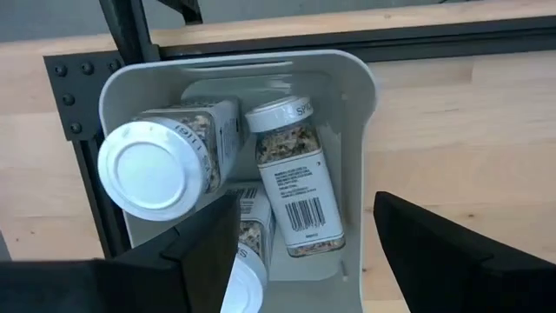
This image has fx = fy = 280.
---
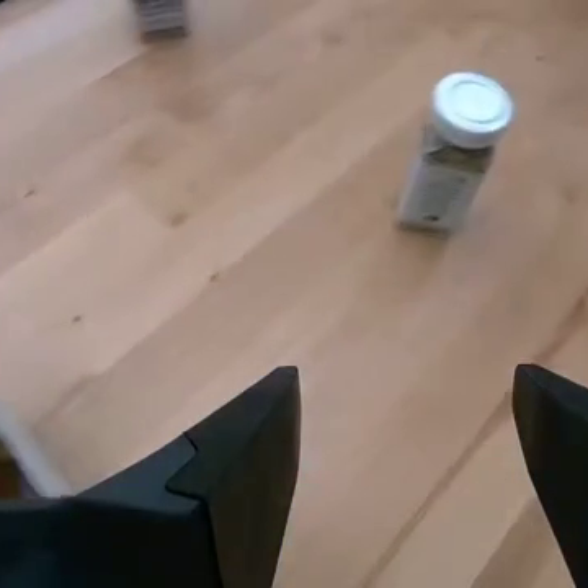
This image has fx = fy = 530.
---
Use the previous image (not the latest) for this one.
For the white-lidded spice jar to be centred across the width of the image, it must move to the right.
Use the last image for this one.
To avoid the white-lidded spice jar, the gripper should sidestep left.
